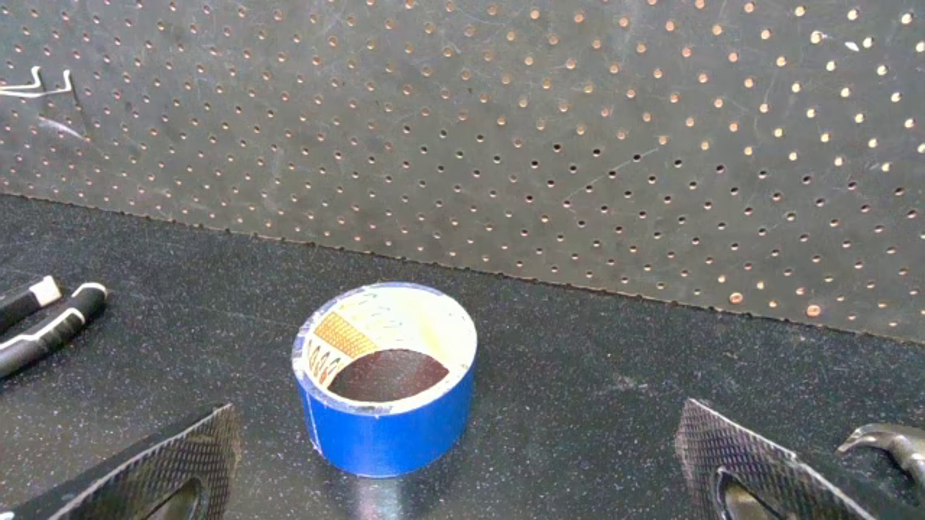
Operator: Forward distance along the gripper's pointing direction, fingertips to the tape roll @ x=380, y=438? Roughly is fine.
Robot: 7 cm.
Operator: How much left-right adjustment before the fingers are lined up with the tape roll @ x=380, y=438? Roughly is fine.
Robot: Left 4 cm.
